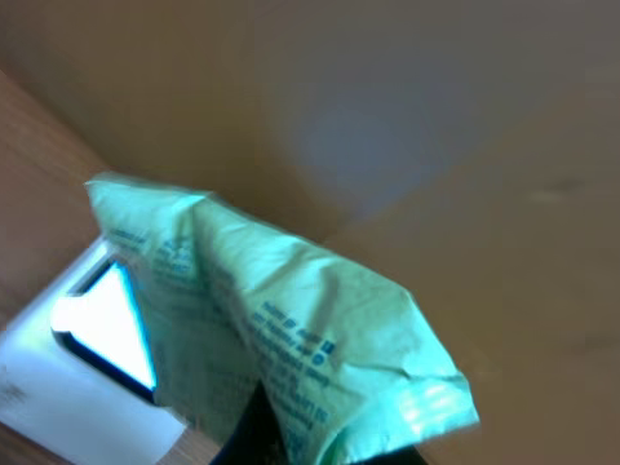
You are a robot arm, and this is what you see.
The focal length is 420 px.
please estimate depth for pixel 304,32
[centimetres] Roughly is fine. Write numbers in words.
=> Twenty centimetres
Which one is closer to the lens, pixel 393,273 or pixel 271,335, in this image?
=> Pixel 271,335
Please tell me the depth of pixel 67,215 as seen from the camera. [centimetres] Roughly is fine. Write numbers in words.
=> Twenty-six centimetres
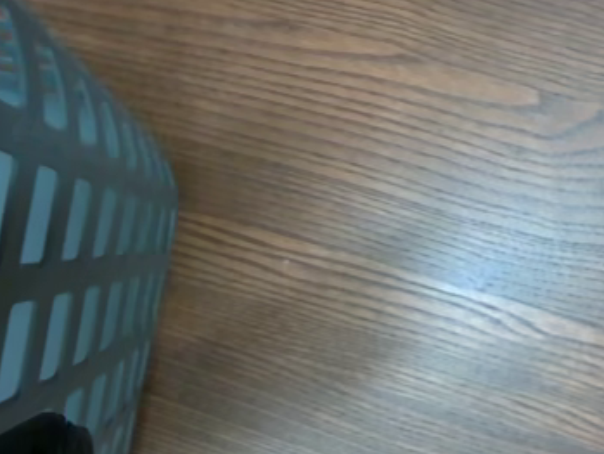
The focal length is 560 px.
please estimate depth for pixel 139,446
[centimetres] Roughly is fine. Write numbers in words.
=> Thirty-four centimetres
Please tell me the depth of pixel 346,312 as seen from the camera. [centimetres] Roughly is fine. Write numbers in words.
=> Thirty-three centimetres
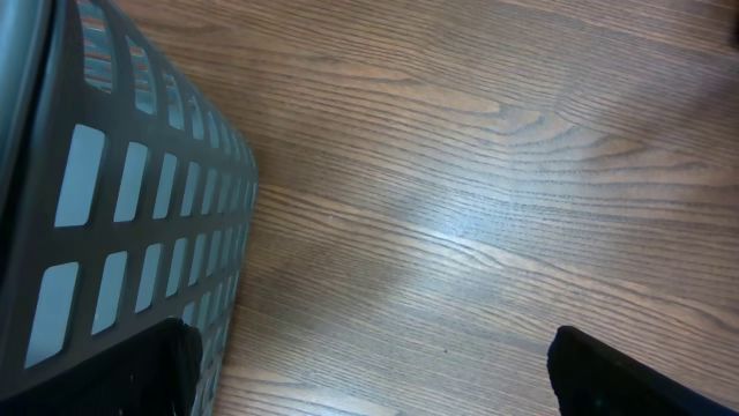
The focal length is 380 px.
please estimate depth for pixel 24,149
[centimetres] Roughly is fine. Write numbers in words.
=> Eight centimetres
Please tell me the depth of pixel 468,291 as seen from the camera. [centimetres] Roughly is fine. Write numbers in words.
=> Thirty-three centimetres
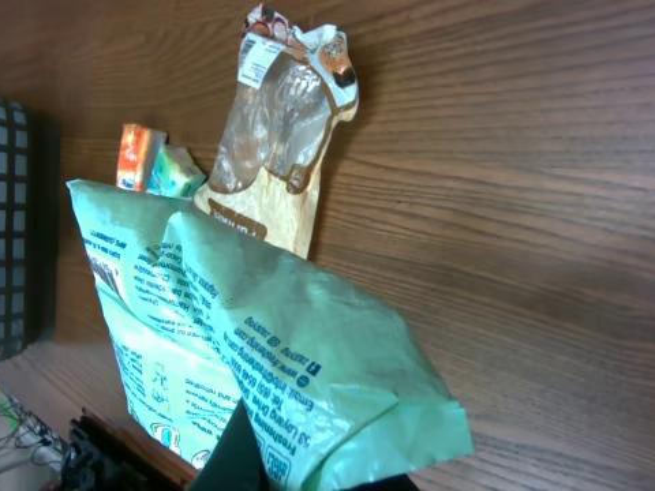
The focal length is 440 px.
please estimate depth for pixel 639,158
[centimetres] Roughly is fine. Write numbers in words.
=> Twenty-five centimetres
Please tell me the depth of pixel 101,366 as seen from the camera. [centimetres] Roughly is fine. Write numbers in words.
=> Fifty-six centimetres
